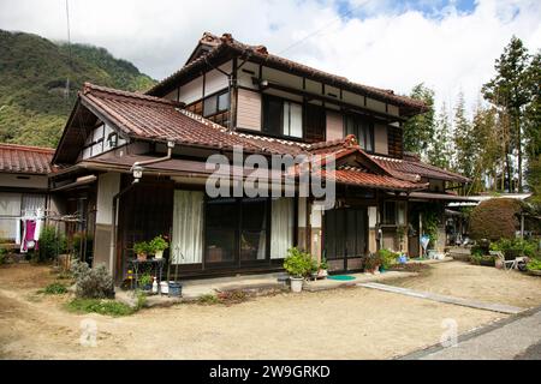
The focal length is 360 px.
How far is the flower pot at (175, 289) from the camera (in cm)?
753.5
